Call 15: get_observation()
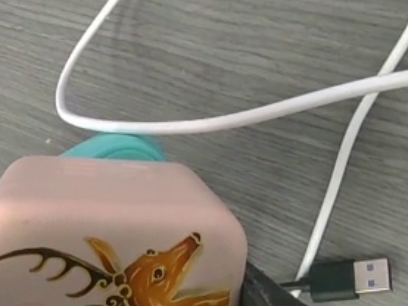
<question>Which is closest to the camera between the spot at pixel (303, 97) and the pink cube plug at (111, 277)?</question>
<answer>the pink cube plug at (111, 277)</answer>
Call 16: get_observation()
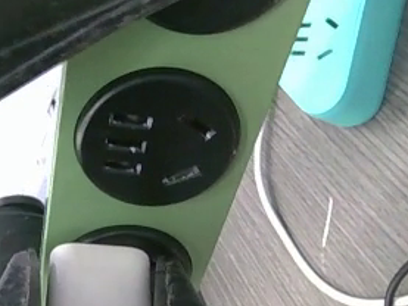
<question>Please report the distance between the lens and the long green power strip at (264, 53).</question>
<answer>11.6cm</answer>
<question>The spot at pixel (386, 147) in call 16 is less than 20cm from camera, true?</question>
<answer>no</answer>
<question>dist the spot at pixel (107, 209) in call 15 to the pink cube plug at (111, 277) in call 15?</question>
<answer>1.3cm</answer>
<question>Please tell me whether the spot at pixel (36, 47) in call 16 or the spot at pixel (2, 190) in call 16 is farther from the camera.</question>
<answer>the spot at pixel (2, 190) in call 16</answer>
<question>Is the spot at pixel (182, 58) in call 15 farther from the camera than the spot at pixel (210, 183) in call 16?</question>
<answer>yes</answer>
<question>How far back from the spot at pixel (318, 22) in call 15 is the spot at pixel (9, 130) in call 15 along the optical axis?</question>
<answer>8.6cm</answer>
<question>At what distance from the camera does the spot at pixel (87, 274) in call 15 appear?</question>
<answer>10.8cm</answer>
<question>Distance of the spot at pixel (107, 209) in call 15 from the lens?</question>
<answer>11.0cm</answer>
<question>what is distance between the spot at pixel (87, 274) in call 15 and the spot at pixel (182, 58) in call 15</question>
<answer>15.9cm</answer>
